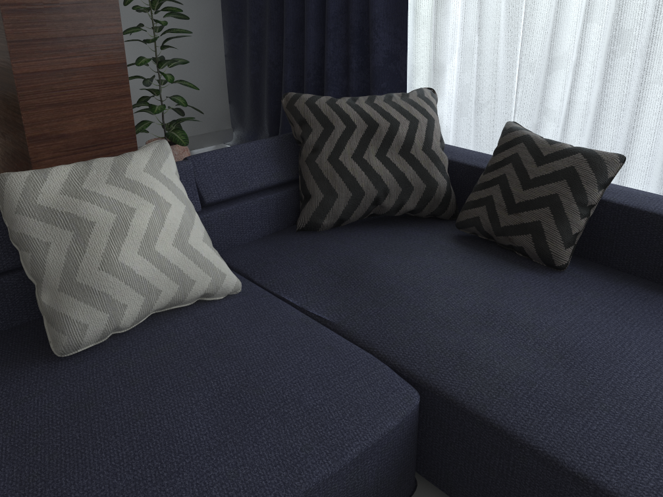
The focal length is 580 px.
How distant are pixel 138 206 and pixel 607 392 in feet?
3.75

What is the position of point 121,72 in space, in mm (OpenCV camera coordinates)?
(-909, -762, 2461)

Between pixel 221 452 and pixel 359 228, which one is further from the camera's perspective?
pixel 359 228

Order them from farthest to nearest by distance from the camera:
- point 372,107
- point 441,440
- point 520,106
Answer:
point 520,106, point 372,107, point 441,440

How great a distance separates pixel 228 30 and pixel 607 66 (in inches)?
98.7

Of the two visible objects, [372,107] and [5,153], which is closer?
[372,107]

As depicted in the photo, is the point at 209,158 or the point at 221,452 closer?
the point at 221,452

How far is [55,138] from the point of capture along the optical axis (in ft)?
7.78

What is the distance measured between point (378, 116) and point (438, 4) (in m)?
1.00

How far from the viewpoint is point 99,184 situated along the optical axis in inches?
56.5

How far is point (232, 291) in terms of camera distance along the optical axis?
5.23ft

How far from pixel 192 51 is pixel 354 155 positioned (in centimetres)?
231

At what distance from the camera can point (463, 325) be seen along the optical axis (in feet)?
4.73

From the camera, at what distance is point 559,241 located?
1.67 metres

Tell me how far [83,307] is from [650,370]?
4.14ft

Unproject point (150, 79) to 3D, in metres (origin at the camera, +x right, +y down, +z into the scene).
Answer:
(-1.04, -0.97, 3.27)

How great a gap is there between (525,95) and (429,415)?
5.57 feet

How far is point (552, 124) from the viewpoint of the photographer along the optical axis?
2.46 metres

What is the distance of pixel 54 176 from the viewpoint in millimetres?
1413

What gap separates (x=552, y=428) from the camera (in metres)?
1.16

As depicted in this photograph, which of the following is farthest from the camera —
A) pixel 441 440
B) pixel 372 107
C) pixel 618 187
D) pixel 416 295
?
pixel 372 107

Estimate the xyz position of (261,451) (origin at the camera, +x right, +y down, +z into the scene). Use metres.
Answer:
(-0.13, 0.38, 1.12)

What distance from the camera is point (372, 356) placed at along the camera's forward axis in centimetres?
139
